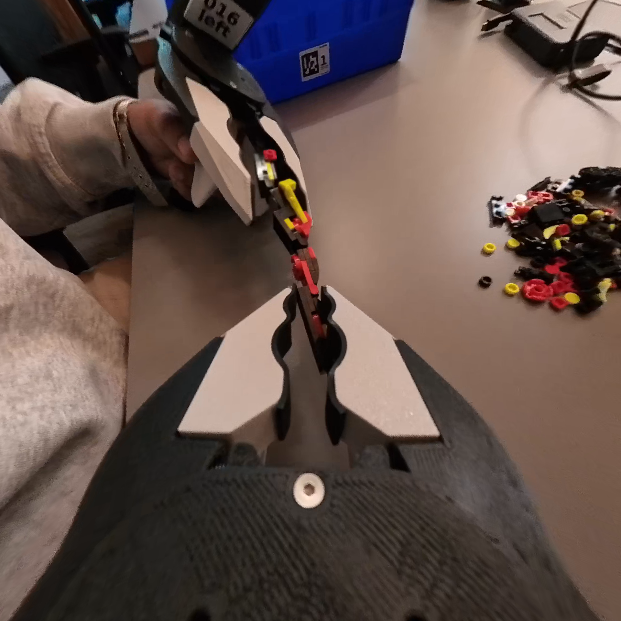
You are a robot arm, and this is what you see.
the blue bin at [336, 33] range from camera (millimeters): 314
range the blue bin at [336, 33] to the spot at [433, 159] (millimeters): 212
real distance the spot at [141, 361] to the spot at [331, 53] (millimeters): 415
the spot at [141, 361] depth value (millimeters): 192
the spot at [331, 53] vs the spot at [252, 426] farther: spot at [331, 53]
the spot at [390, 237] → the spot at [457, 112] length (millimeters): 202
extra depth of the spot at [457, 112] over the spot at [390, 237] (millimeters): 74
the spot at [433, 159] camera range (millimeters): 258
